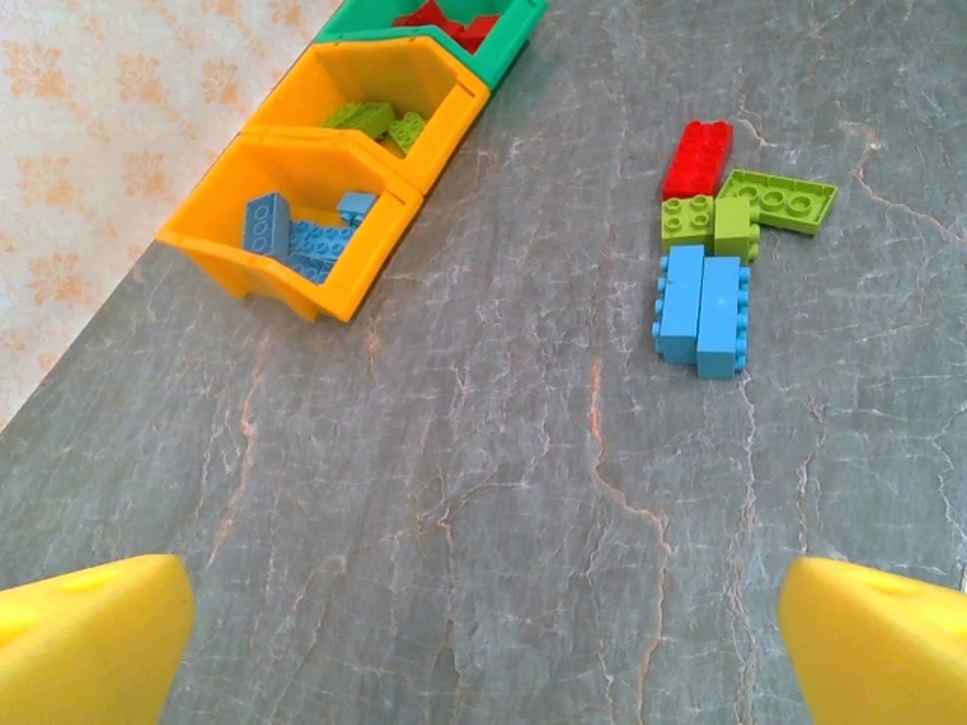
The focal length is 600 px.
If this photo were flipped upside down, would the blue lego at 722,317 appear above the red lego at 703,151? Yes
If the photo were flipped upside down, which of the red lego at 703,151 or the blue lego at 722,317 would end up nearer the top edge? The blue lego
If the orange-yellow bin at 310,172 rested centered on top of the blue lego at 722,317, would it hide the blue lego at 722,317 from a camera looking straight down? Yes
